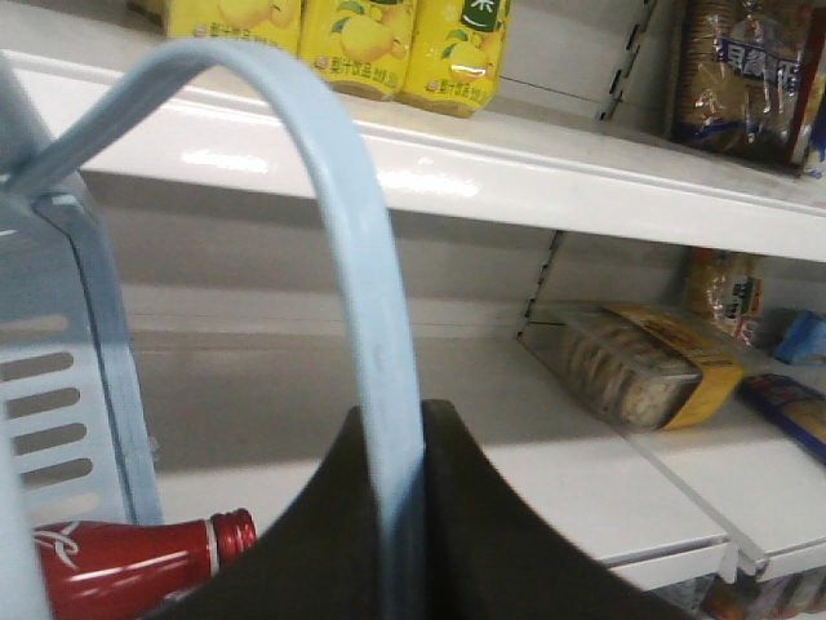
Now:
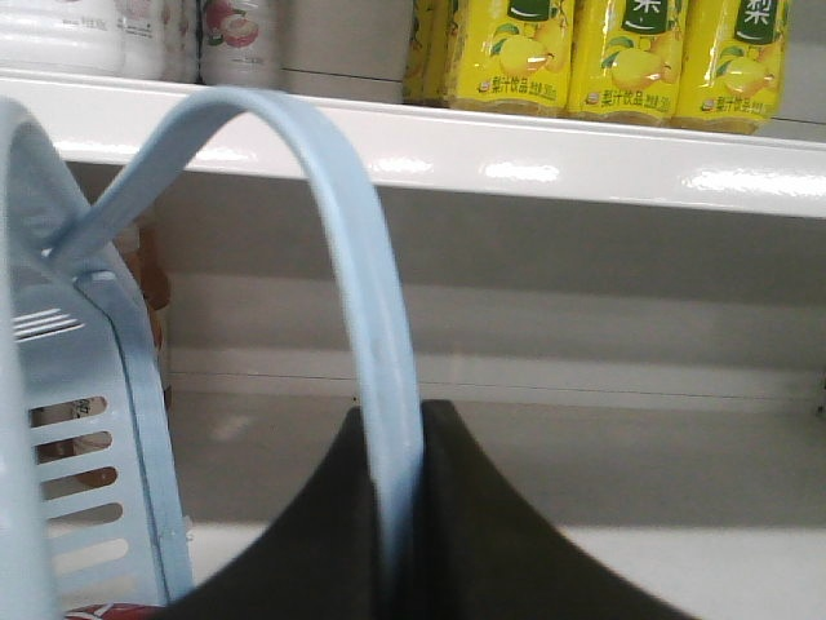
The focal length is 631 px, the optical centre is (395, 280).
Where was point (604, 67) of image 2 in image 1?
[334, 31]
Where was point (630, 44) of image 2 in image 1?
[361, 11]
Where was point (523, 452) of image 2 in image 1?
[257, 387]
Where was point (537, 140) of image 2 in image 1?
[243, 123]
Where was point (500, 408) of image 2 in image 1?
[239, 341]
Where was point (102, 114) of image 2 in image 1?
out of view
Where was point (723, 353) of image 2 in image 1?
[448, 286]
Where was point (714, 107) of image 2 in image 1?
[437, 89]
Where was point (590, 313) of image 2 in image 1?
hidden
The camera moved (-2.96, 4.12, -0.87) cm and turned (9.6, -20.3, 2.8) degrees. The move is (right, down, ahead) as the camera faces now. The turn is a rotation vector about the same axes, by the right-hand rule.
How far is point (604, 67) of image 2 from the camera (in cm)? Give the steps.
Same point in image 1: (334, 31)
Lens distortion: small
Without the rotation = (334, 31) rotated by (-9.6, 20.3, -2.8) degrees = (550, 141)
Shift in y = 141 − 67 = 74 px
Pixels from centre = 141 − 280 = -139 px
Depth = (focal length × move down − pixels from centre × move ahead) ÷ shift = (631 × 4.12 − (-139) × (-0.87)) ÷ 74 = (2599.72 − 120.93) ÷ 74 = 2478.79 ÷ 74 = 33.5 cm
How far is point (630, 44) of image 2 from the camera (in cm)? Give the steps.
Same point in image 1: (361, 11)
Lens distortion: small
Without the rotation = (361, 11) rotated by (-9.6, 20.3, -2.8) degrees = (576, 118)
Shift in y = 118 − 44 = 74 px
Pixels from centre = 118 − 280 = -162 px
Depth = (focal length × move down − pixels from centre × move ahead) ÷ shift = (631 × 4.12 − (-162) × (-0.87)) ÷ 74 = (2599.72 − 140.94) ÷ 74 = 2458.78 ÷ 74 = 33.2 cm
